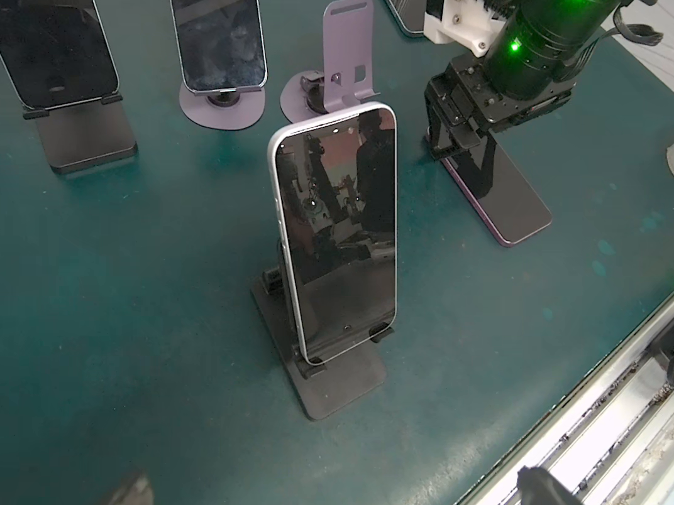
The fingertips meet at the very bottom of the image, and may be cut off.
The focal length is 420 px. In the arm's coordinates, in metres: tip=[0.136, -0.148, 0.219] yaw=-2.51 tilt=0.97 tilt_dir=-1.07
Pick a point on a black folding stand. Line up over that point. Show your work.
Black folding stand: at (338, 382)
Going straight down, the gripper lands at: (266, 499)
Error right in the image ≈ 0.049 m
Error up in the image ≈ 0.072 m
Image right, in the arm's axes = (cos(yaw), sin(yaw)) = (cos(-2.51), sin(-2.51)) = (-0.807, -0.590)
Image up, in the arm's axes = (-sin(yaw), cos(yaw)) = (0.590, -0.807)
Move = error right × image right + error up × image up = 0.049 × (-0.807, -0.590) + 0.072 × (0.590, -0.807) = (0.003, -0.087) m
Target = tip + move = (0.136, -0.148) + (0.003, -0.087) = (0.139, -0.235) m
Distance to move = √(0.003² + (-0.087)²) = 0.087 m
Lined up to begin with (within 0.02 m)? 0.087 ≥ 0.02, so no
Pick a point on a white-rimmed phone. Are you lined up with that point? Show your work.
White-rimmed phone: at (338, 233)
Going straight down, the gripper lands at: (266, 499)
Error right in the image ≈ 0.023 m
Error up in the image ≈ 0.122 m
Image right, in the arm's axes = (cos(yaw), sin(yaw)) = (cos(-2.51), sin(-2.51)) = (-0.807, -0.590)
Image up, in the arm's axes = (-sin(yaw), cos(yaw)) = (0.590, -0.807)
Move = error right × image right + error up × image up = 0.023 × (-0.807, -0.590) + 0.122 × (0.590, -0.807) = (0.053, -0.112) m
Target = tip + move = (0.136, -0.148) + (0.053, -0.112) = (0.189, -0.260) m
Distance to move = √(0.053² + (-0.112)²) = 0.124 m
Lined up (within 0.02 m)? 0.124 ≥ 0.02, so no
